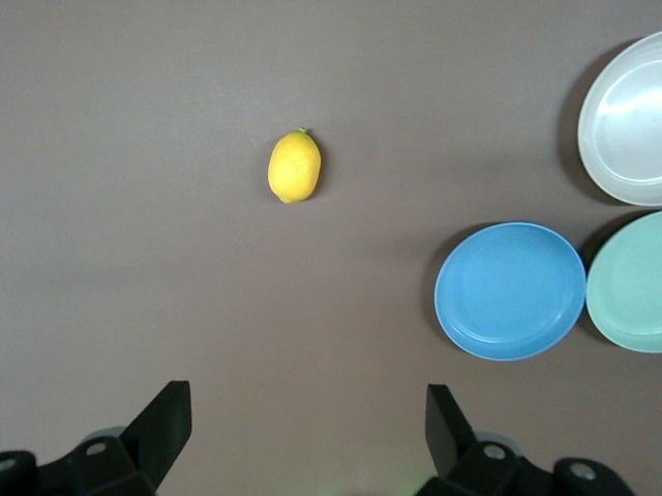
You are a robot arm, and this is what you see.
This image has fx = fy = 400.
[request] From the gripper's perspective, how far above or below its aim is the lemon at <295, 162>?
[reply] 5.5 inches up
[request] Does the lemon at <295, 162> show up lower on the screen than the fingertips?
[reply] No
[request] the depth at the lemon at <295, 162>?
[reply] 18.6 inches
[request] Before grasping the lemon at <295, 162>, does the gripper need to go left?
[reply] Yes
